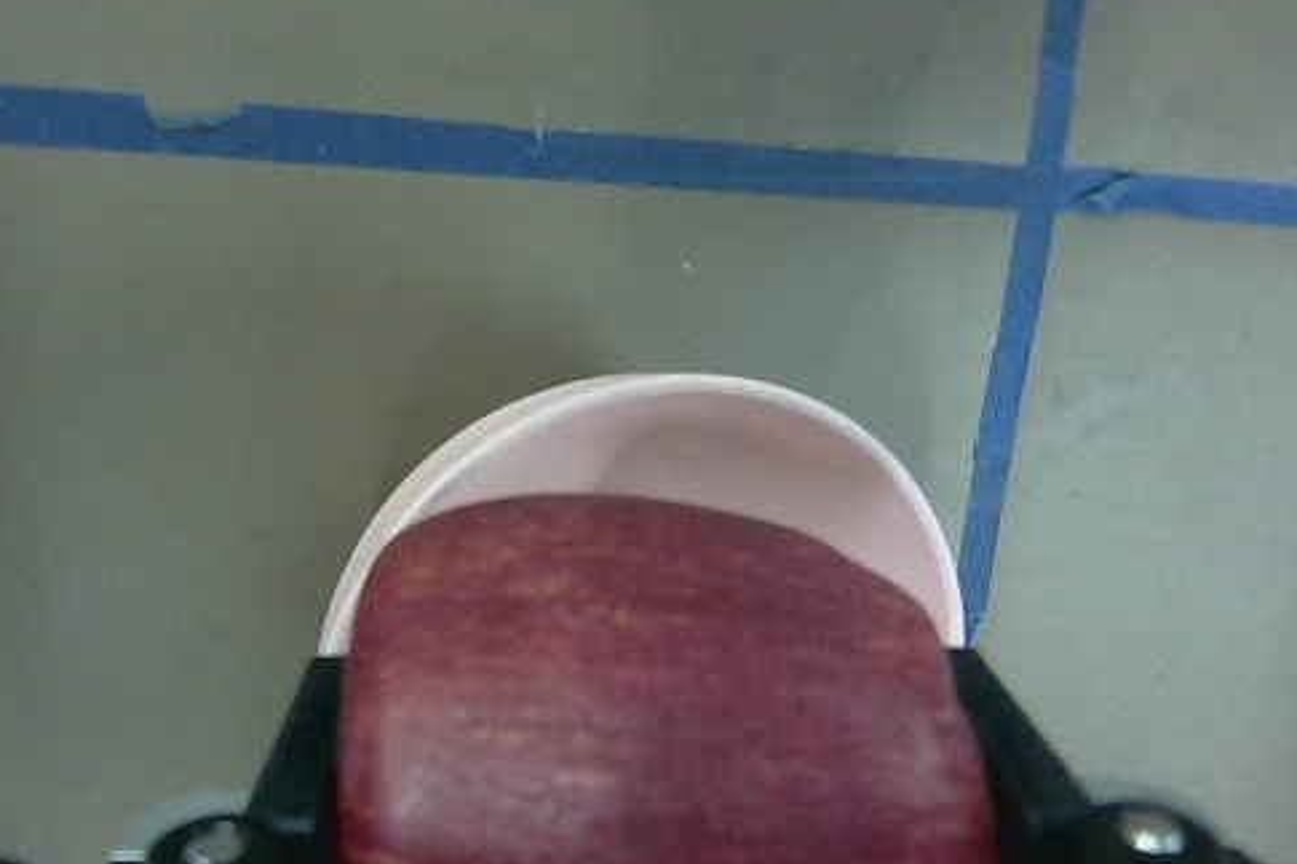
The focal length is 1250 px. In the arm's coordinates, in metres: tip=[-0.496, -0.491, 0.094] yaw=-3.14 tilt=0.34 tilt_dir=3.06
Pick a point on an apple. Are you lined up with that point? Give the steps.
Apple: at (664, 779)
Going straight down, the gripper lands at: (641, 716)
Error right in the picture ~ -0.013 m
Error up in the picture ~ 0.015 m (as if seen from straight overhead; perspective puts the point's pixel below the landing spot)
Picture right, in the arm's axes = (cos(yaw), sin(yaw)) = (cos(-3.14), sin(-3.14)) = (-1.000, -0.002)
Picture up, in the arm's axes = (-sin(yaw), cos(yaw)) = (0.002, -1.000)
Move = error right * picture right + error up * picture up = -0.013 * (-1.000, -0.002) + 0.015 * (0.002, -1.000) = (0.013, -0.015) m
New position = tip + move = (-0.496, -0.491) + (0.013, -0.015) = (-0.483, -0.506) m
Length of the move = sqrt(0.013**2 + (-0.015)**2) = 0.01985 m
Lined up (within 0.02 m)? 0.01985 < 0.02, so yes
